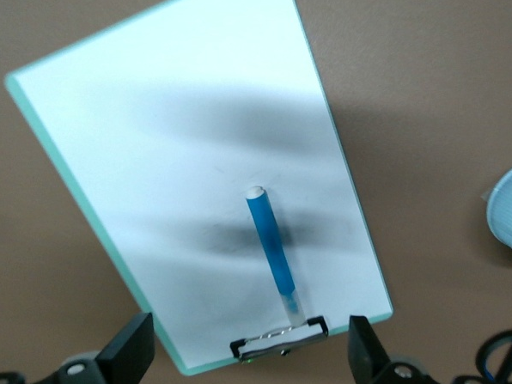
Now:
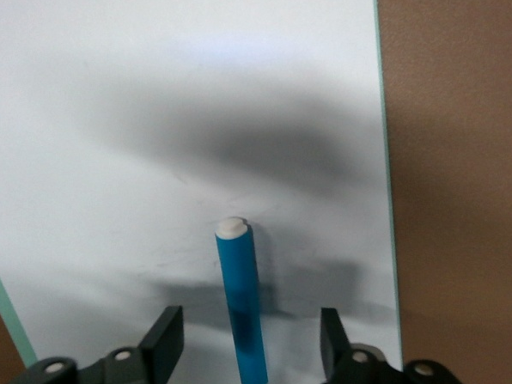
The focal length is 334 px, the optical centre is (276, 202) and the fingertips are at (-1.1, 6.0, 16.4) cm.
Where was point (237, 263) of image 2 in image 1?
[261, 212]
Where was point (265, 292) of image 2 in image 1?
[282, 230]
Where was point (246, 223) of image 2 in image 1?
[262, 189]
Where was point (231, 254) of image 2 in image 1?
[257, 207]
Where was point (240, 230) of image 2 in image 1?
[259, 192]
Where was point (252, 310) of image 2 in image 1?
[276, 241]
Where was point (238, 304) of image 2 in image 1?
[267, 238]
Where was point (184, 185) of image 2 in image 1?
[220, 172]
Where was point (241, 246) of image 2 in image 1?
[262, 202]
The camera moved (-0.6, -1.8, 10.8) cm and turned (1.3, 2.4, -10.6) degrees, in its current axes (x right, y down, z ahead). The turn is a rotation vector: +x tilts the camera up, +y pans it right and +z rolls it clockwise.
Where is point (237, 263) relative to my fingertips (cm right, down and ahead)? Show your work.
Match in image 1: (261, 212)
Lens distortion: small
Corrected for the turn = (261, 212) rotated by (-1.3, -2.4, 10.6) degrees = (245, 215)
Disparity in y = 215 − 263 = -48 px
Pixels from centre = 215 − 202 = 13 px
Depth = (focal length × move down − pixels from centre × move ahead) / disparity = (334 × (-1.8) − 13 × 10.8) / (-48) = (-601.2 − 140.4) / (-48) = -741.6 / (-48) = 15.5 cm
Right of the camera = (x − centre x) × depth / focal length = (237 − 276) × 15.5 / 334 = -1.8 cm
Down from the camera = (y − centre y) × depth / focal length = (263 − 202) × 15.5 / 334 = 2.8 cm
Offset = (right, down, depth) − fingertips = (-1.8, 2.8, 15.5) − (-1.1, 6.0, 16.4) = (-0.7, -3.2, -0.9) cm
Between the fingers? no
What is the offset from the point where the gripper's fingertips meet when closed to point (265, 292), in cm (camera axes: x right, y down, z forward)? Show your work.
Match in image 1: (282, 230)
Lens distortion: small
Corrected for the turn = (282, 230) rotated by (-1.3, -2.4, 10.6) degrees = (262, 237)
Disparity in y = 237 − 292 = -55 px
Pixels from centre = 237 − 202 = 35 px
Depth = (focal length × move down − pixels from centre × move ahead) / disparity = (334 × (-1.8) − 35 × 10.8) / (-55) = (-601.2 − 378) / (-55) = -979.2 / (-55) = 17.8 cm
Right of the camera = (x − centre x) × depth / focal length = (265 − 276) × 17.8 / 334 = -0.6 cm
Down from the camera = (y − centre y) × depth / focal length = (292 − 202) × 17.8 / 334 = 4.8 cm
Offset = (right, down, depth) − fingertips = (-0.6, 4.8, 17.8) − (-1.1, 6.0, 16.4) = (0.5, -1.2, 1.4) cm
Between the fingers? no
